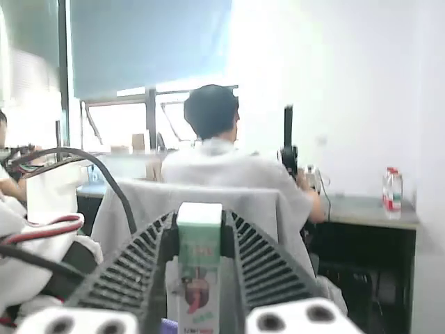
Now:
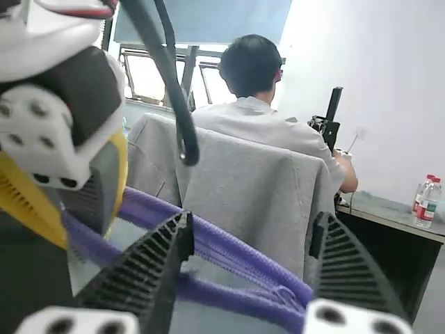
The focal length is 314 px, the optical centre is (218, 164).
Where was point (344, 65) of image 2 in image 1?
[290, 84]
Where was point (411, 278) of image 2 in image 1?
[398, 267]
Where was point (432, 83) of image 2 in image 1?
[370, 85]
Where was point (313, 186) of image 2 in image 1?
[275, 215]
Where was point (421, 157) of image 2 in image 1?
[378, 152]
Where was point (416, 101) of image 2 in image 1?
[360, 104]
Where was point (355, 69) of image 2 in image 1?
[301, 86]
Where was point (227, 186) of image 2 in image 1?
hidden
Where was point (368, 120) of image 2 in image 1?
[323, 128]
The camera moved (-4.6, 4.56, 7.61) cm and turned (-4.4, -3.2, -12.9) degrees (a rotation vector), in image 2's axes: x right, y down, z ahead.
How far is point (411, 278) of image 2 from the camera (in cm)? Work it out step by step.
Same point in image 1: (398, 267)
Lens distortion: small
With the camera's turn undone = (398, 267) rotated by (4.4, 3.2, 12.9) degrees = (391, 283)
Disparity in x = 391 − 411 = -20 px
Pixels from centre = 391 − 218 = 173 px
Depth = (focal length × move right − pixels from centre × move ahead) ÷ disparity = (314 × (-4.6) − 173 × 7.61) ÷ (-20) = (-1444.4 − 1316.53) ÷ (-20) = -2760.93 ÷ (-20) = 138.0 cm
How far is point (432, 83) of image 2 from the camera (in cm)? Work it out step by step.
Same point in image 1: (370, 85)
Lens distortion: small
With the camera's turn undone = (370, 85) rotated by (4.4, 3.2, 12.9) degrees = (413, 96)
Disparity in x = 413 − 432 = -19 px
Pixels from centre = 413 − 218 = 195 px
Depth = (focal length × move right − pixels from centre × move ahead) ÷ disparity = (314 × (-4.6) − 195 × 7.61) ÷ (-19) = (-1444.4 − 1483.95) ÷ (-19) = -2928.35 ÷ (-19) = 154.1 cm
